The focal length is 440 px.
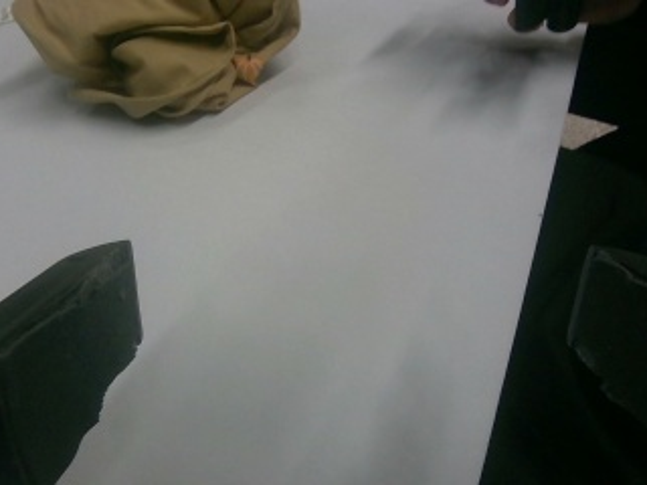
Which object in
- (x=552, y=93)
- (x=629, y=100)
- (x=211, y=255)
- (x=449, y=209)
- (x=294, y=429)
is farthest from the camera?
(x=629, y=100)

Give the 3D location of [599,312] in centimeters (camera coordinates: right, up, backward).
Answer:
(5.0, -1.3, -8.0)

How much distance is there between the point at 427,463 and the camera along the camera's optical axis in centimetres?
15.2

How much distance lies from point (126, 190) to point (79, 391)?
18.1 cm

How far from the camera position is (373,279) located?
0.672ft

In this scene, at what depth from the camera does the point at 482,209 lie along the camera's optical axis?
247mm

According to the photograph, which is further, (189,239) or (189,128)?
(189,128)

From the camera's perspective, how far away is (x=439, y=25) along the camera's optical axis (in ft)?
1.39

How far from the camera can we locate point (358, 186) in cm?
24.9

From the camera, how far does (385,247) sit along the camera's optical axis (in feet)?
0.72

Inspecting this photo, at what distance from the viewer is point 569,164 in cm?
36.2

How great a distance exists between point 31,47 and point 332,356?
323 mm

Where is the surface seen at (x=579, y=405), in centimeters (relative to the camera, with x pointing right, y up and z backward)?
(12.2, -7.8, -21.1)

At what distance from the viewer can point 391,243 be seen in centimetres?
22.1

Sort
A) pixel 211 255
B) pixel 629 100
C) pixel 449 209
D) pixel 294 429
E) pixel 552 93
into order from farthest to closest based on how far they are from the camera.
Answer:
pixel 629 100
pixel 552 93
pixel 449 209
pixel 211 255
pixel 294 429

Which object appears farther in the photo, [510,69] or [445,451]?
[510,69]

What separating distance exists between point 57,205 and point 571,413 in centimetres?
27.1

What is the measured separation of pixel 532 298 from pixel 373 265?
0.11 meters

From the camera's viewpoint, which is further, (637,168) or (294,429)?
(637,168)

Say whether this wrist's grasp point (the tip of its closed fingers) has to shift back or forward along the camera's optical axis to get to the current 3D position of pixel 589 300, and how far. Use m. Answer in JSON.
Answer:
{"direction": "back", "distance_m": 0.031}

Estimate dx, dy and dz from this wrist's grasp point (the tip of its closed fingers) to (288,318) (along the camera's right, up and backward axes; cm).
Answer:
(-2.2, -2.5, -7.3)

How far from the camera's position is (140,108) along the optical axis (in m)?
0.26

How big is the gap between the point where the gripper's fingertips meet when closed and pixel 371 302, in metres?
0.09

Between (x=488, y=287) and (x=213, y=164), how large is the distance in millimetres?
161

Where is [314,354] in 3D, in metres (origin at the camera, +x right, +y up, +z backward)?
(-0.004, -0.045, -0.176)

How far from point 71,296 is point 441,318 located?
158mm

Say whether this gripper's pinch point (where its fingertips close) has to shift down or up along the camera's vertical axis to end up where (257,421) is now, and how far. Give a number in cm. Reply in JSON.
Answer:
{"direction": "down", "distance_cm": 5.6}
